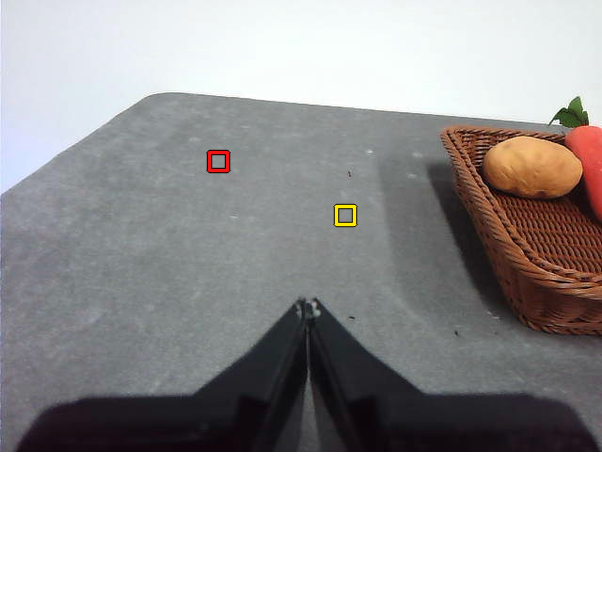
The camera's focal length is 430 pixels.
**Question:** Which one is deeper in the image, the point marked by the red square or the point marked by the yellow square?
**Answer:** the point marked by the red square

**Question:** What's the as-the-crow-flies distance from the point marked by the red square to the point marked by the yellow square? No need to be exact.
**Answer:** I'd say 18 centimeters.

